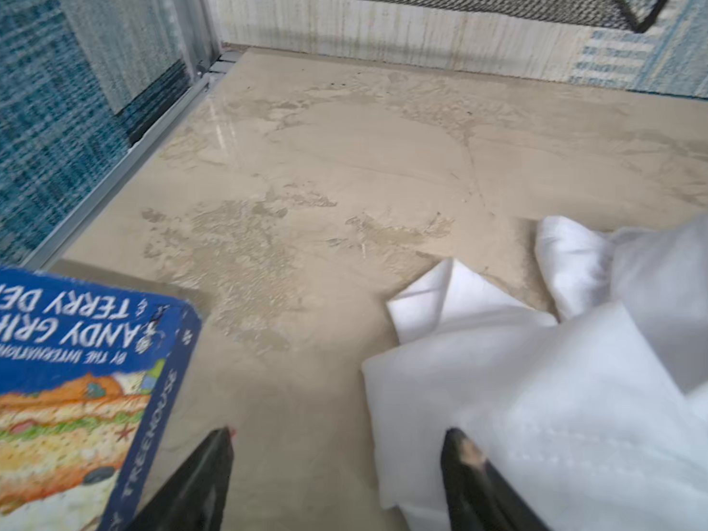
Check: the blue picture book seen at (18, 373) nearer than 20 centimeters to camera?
Yes

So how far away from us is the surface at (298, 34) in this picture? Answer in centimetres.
Maybe 38.5 centimeters.

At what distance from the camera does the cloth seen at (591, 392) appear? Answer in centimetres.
I'd estimate 9.3 centimeters.

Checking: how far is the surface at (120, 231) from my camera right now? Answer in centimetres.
Its depth is about 20.7 centimeters.

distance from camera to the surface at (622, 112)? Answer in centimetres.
About 33.2 centimeters from the camera.

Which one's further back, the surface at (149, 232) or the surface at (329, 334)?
I'd go with the surface at (149, 232).

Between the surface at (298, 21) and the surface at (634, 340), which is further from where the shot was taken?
The surface at (298, 21), I'd say.

